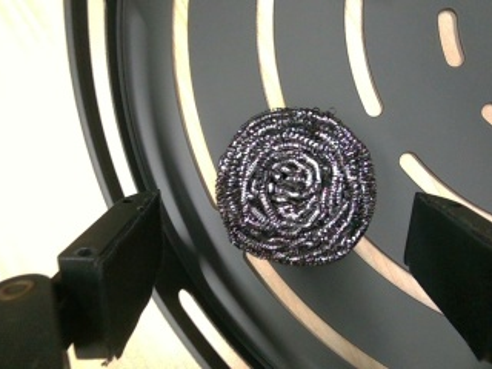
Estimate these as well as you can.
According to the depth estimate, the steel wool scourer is 11.5 centimeters from the camera.
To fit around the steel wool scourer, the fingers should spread 5.6 centimeters.
